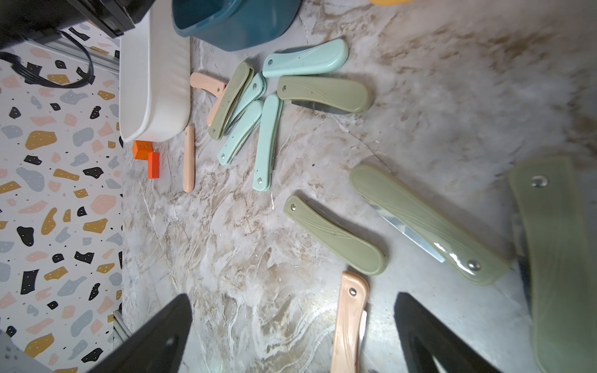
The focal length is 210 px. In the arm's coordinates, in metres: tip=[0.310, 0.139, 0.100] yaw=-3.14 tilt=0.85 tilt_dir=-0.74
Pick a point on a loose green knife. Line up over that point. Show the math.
Loose green knife: pixel (335, 240)
Spot straight below the gripper: (362, 266)
Error right in the picture ~ -0.022 m
Error up in the picture ~ 0.015 m
Picture right, in the arm's axes = (cos(yaw), sin(yaw)) = (cos(-3.14), sin(-3.14)) = (-1.000, -0.002)
Picture up, in the arm's axes = (-sin(yaw), cos(yaw)) = (0.002, -1.000)
Move = error right * picture right + error up * picture up = -0.022 * (-1.000, -0.002) + 0.015 * (0.002, -1.000) = (0.022, -0.015) m
New position = tip + move = (0.310, 0.139) + (0.022, -0.015) = (0.332, 0.124) m
Distance to move = sqrt(0.022**2 + (-0.015)**2) = 0.027 m
Lined up to begin with (within 0.02 m)? 0.027 >= 0.02, so no
